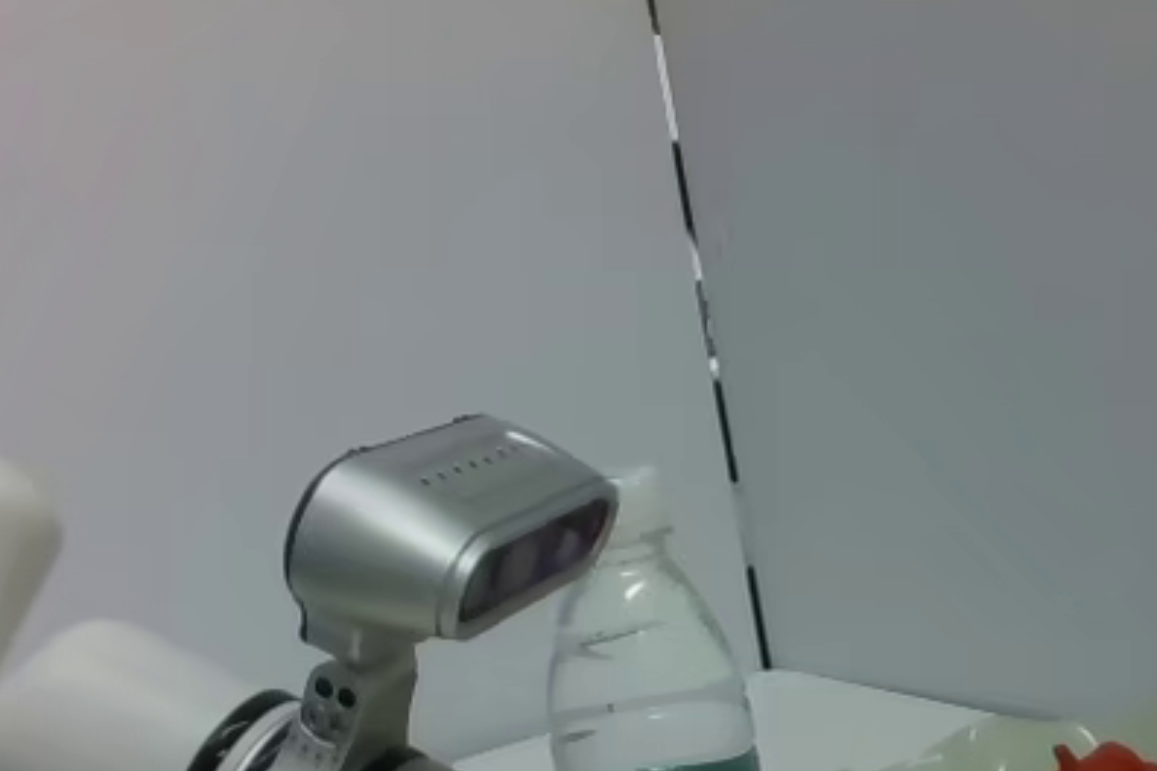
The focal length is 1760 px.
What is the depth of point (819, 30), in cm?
83.2
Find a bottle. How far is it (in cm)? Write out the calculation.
Pixel: (653, 719)
Opposite edges: (553, 738), (746, 705)
Size in the image = √((746 - 553)² + (738 - 705)²) = 196 px
Real size ≈ 5.6 cm
Distance from the camera = focal length × real size / size in the image = 1760 × 5.6 / 196 = 50.3 cm
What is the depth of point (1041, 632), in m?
0.810
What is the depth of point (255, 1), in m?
0.862
